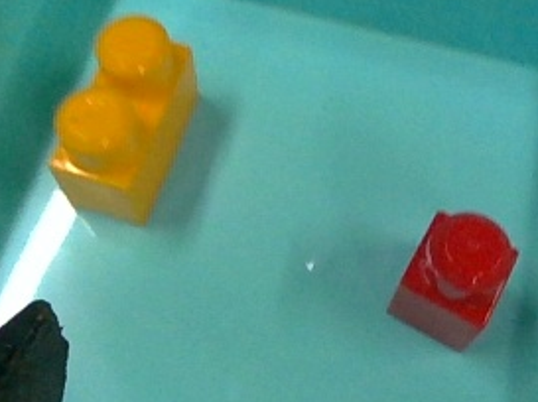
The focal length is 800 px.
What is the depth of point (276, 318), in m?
0.289
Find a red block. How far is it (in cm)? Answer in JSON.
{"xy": [454, 274], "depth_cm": 24.4}
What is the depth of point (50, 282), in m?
0.292
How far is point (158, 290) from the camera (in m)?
0.292
